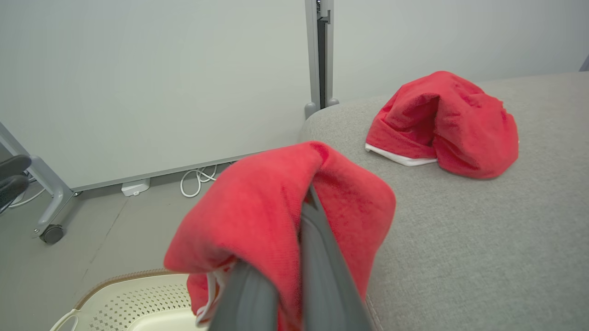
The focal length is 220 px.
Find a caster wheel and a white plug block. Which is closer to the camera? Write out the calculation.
Caster wheel: at (51, 234), depth ≈ 69.4 cm
White plug block: at (134, 188), depth ≈ 84.6 cm
Compare the depths: 69.4 < 84.6
Closer to the camera: caster wheel
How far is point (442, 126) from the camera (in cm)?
24.4
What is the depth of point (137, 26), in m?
0.545
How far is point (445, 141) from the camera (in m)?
0.261
